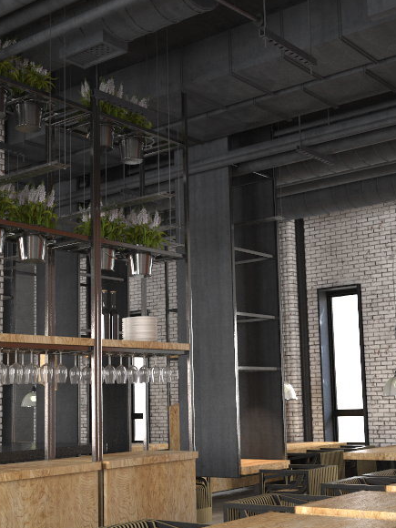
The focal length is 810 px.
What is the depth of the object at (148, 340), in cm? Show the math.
Edges: (128, 340), (159, 340)
Physical size ≈ 29.3 cm
Size in pixels = 159 − 128 = 31 px
Distance from the camera = focal length × physical size ÷ size in pixels = 810 × 29.3 ÷ 31 = 765.6 cm
